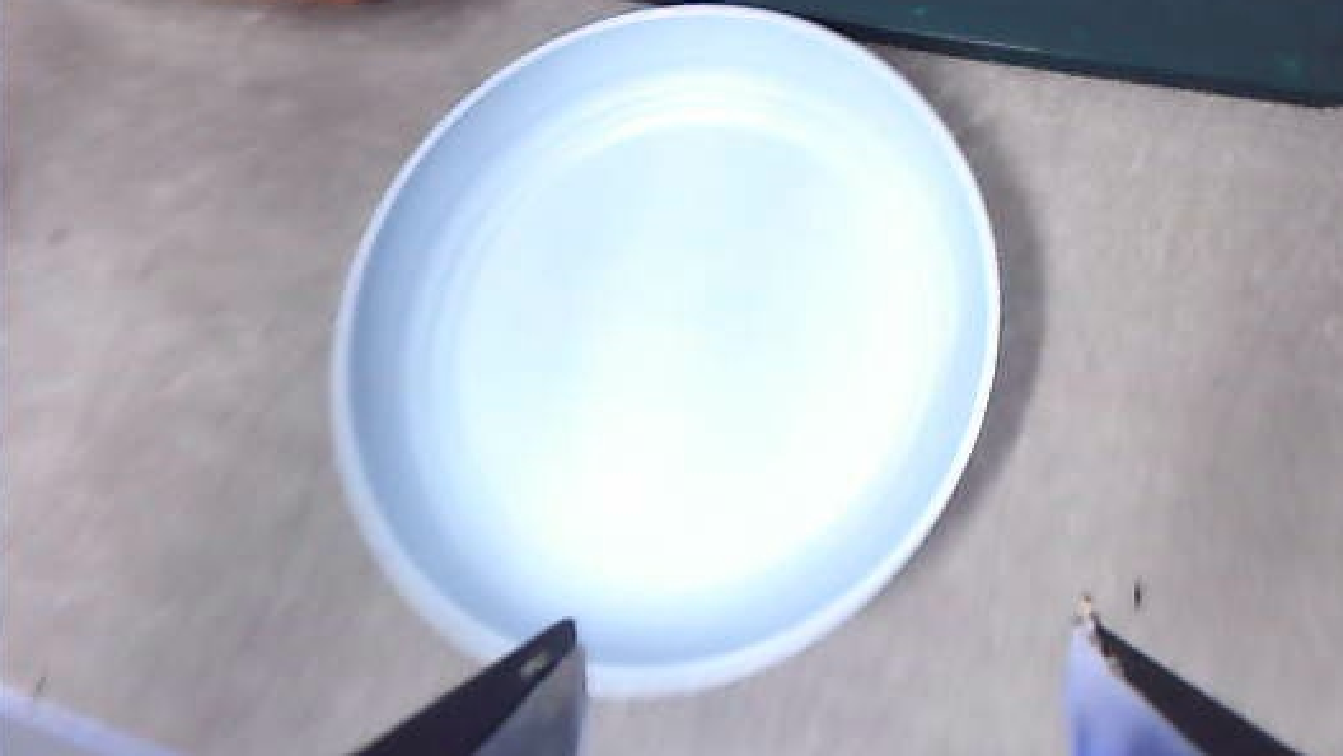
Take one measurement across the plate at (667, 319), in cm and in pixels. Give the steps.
Real span ≈ 19.6 cm
Opposite edges: (359, 253), (972, 439)
Span in pixels = √((972 - 359)² + (439 - 253)²) = 641 px
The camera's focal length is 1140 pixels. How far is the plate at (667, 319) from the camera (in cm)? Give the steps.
Distance = focal length · real span / span in pixels = 1140 · 19.6 / 641 = 34.9 cm
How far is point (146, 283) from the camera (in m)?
0.40
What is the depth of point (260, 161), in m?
0.40
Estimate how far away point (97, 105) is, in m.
0.42
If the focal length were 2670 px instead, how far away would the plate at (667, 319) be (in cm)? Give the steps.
Distance = focal length · real span / span in pixels = 2670 · 19.6 / 641 = 81.6 cm
